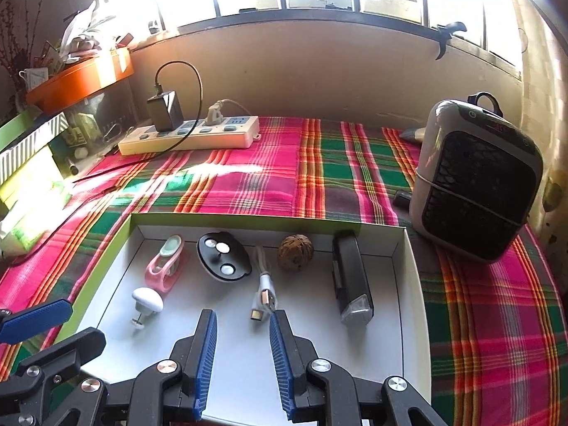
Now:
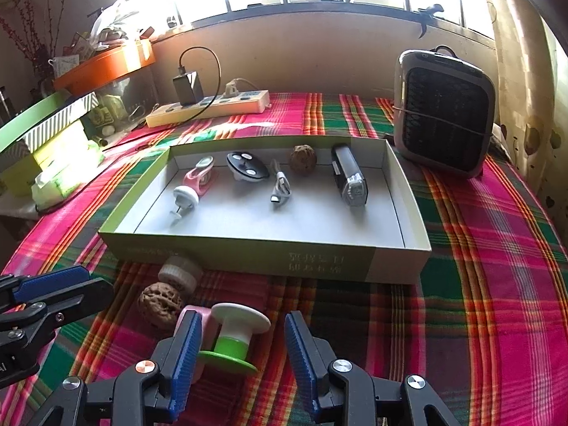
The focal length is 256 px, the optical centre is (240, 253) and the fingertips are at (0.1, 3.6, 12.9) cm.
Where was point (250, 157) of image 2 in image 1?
[226, 248]
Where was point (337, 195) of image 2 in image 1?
[335, 311]
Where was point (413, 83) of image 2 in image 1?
[449, 150]
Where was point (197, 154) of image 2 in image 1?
[165, 227]
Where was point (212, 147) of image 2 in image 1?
[182, 221]
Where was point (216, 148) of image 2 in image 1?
[187, 223]
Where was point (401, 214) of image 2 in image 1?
[406, 333]
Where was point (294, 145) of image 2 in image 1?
[285, 232]
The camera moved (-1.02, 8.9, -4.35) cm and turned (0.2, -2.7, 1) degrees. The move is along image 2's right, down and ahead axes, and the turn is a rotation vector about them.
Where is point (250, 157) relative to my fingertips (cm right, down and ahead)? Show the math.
In image 1: (226, 248)
Lens distortion: small
With the camera's turn undone = (226, 248) rotated by (-0.2, 2.7, -1) degrees = (238, 249)
Parallax in y = 249 - 157 = 92 px
Pixels from centre = 249 - 253 = -4 px
Depth = (focal length * move down - pixels from centre * move ahead) / parallax = (256 * 8.9 - (-4) * (-4.35)) / 92 = (2278.4 - 17.4) / 92 = 2261 / 92 = 24.6 cm
Right of the camera ~ 1.0 cm
Down from the camera ~ -9.7 cm
Offset = (right, down, depth) - fingertips = (1.0, -9.7, 24.6) - (0.1, 3.6, 12.9) = (0.9, -13.3, 11.7) cm
Would the fingertips close on that exact spot? no
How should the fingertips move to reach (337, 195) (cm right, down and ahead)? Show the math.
In image 1: (335, 311)
Lens distortion: small
With the camera's turn undone = (335, 311) rotated by (-0.2, 2.7, -1) degrees = (350, 311)
Parallax in y = 311 - 195 = 116 px
Pixels from centre = 311 - 253 = 58 px
Depth = (focal length * move down - pixels from centre * move ahead) / parallax = (256 * 8.9 - 58 * (-4.35)) / 116 = (2278.4 - (-252.3)) / 116 = 2530.7 / 116 = 21.8 cm
Right of the camera ~ 8.9 cm
Down from the camera ~ -5.3 cm
Offset = (right, down, depth) - fingertips = (8.9, -5.3, 21.8) - (0.1, 3.6, 12.9) = (8.8, -8.9, 8.9) cm
Would the fingertips close on that exact spot? no
